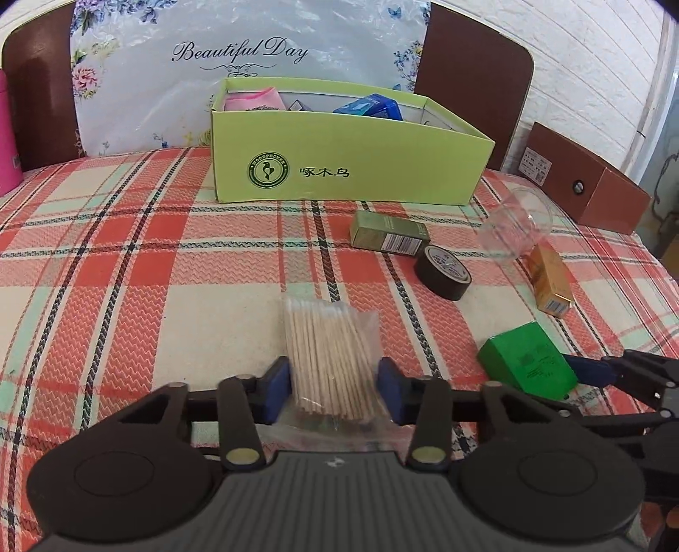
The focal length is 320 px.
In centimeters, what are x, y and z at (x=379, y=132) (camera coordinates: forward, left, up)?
(24.8, -3.9, 13.3)

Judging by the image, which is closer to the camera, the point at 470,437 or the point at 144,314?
the point at 470,437

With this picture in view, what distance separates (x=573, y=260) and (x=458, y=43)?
339 mm

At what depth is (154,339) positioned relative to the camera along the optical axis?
0.537 feet

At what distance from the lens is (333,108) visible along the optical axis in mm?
361

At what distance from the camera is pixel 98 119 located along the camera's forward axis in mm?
300

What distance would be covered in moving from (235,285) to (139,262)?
8.1 centimetres

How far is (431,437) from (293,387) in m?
0.085

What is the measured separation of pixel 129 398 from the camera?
13.5cm

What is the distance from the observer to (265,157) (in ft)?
0.798

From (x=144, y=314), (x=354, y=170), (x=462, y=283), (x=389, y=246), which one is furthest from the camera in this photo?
(x=354, y=170)

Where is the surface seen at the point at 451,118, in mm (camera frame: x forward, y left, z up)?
(335, -146, 211)

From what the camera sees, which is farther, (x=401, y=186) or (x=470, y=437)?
(x=401, y=186)

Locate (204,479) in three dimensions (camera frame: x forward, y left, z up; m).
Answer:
(0.051, 0.026, -0.038)

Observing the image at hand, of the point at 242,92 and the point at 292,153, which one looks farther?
the point at 242,92

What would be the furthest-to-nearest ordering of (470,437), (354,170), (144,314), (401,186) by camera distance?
1. (401,186)
2. (354,170)
3. (144,314)
4. (470,437)

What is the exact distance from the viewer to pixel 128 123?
1.057 ft

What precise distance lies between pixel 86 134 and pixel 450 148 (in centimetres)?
47.7

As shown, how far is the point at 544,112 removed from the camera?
0.434 meters

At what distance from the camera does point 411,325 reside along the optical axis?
0.664 ft

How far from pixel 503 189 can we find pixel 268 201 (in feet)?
1.113

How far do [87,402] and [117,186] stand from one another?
0.241 meters

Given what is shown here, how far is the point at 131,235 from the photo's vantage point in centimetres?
21.9
